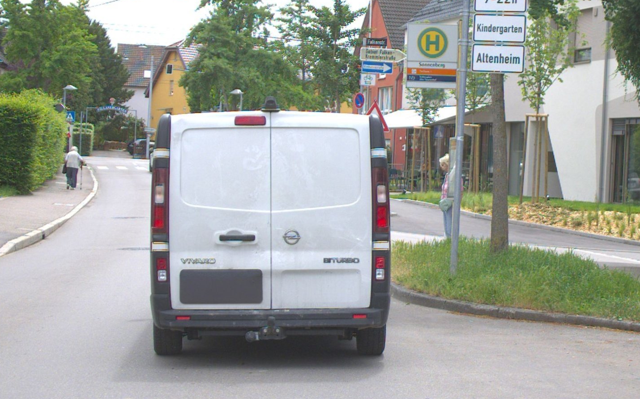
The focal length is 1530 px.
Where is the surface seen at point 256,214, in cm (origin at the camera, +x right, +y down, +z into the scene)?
(-46, 11, 1115)

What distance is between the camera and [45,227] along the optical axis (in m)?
30.8

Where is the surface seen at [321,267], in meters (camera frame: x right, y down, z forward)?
(0.01, 0.50, 11.16)

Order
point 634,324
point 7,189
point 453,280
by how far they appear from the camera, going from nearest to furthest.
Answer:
point 634,324, point 453,280, point 7,189

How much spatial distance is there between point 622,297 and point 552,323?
2.63 feet

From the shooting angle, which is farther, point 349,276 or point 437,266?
point 437,266

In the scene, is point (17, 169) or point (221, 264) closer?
point (221, 264)

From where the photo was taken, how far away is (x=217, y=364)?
11.9m

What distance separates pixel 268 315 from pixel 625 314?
4.98 metres

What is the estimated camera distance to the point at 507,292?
15.7m

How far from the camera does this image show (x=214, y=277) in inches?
436

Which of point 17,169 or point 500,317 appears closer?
point 500,317

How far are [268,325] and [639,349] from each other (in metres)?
3.87

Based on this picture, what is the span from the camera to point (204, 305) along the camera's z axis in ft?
36.2

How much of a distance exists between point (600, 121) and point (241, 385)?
3886 cm

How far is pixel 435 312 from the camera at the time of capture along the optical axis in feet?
52.8

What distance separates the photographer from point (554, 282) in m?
15.8

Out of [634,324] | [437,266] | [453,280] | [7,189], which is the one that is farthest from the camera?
[7,189]

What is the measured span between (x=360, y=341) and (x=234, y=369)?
100 cm

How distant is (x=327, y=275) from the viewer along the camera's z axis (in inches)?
438

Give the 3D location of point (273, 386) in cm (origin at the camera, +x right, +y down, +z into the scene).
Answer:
(-33, 132, 1088)

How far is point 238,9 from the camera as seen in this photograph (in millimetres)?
79781

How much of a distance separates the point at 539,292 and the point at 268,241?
5.15 metres
